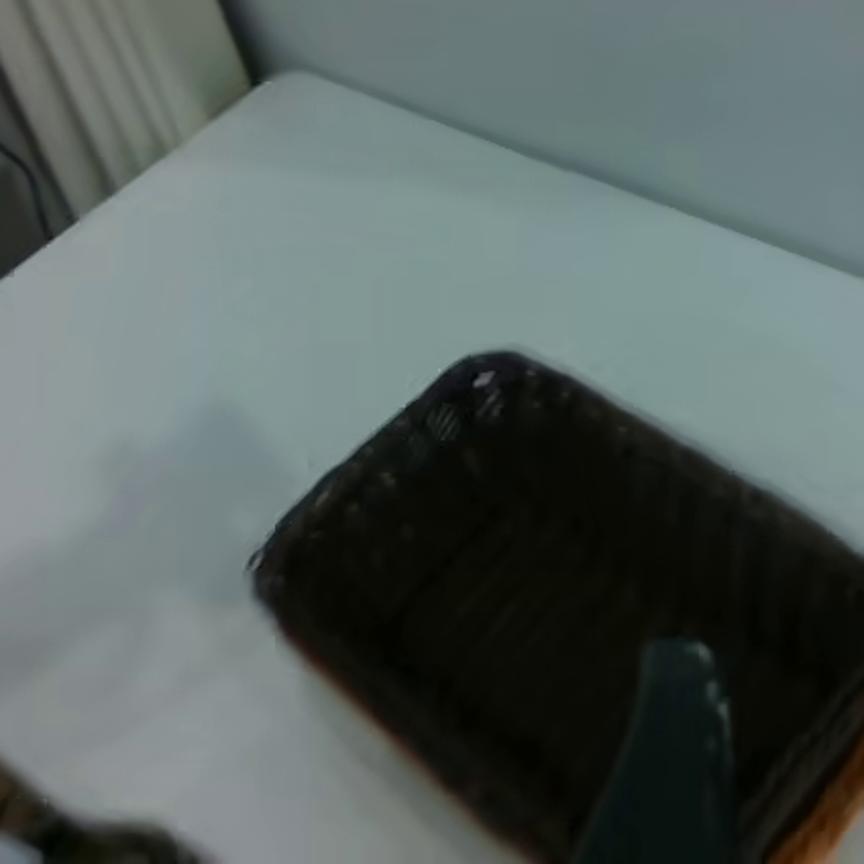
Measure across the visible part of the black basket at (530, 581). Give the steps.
True span ~ 20.3 cm
Edges: (473, 809), (710, 460)
Span in pixels = sqrt((710 - 473)**2 + (809 - 460)**2) = 422 px
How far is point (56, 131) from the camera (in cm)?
109.4
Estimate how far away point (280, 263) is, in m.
0.97
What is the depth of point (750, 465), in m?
0.80
